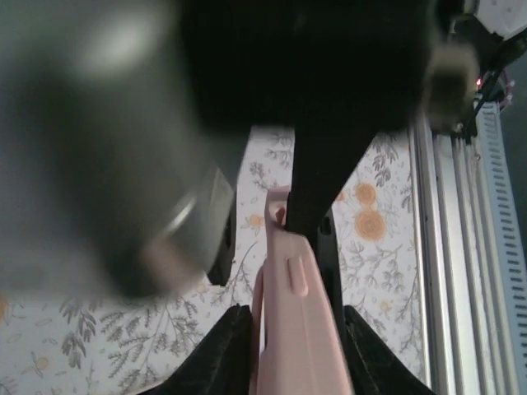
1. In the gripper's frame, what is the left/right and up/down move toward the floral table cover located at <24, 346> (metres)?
0.234 left; 0.181 down
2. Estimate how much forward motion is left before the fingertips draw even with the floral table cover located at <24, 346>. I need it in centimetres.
15.3
